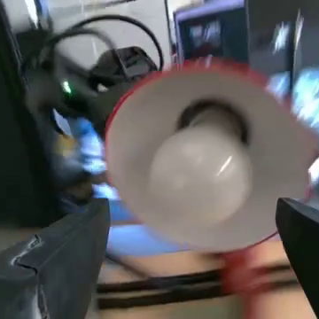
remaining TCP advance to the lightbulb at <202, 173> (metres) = 0.07
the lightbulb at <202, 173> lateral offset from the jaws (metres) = right: 0.01
